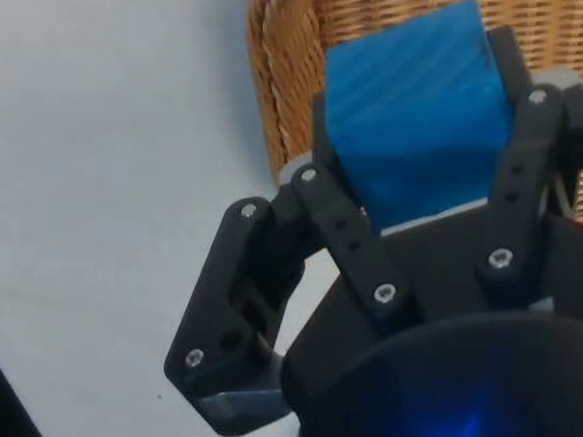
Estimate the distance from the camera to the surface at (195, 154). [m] Around 0.519 m.
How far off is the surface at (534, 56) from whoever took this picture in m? Around 0.446 m.
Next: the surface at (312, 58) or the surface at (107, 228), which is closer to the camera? The surface at (312, 58).
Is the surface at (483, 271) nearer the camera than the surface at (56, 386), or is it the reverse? The surface at (483, 271).
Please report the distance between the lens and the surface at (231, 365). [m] Around 0.157 m.
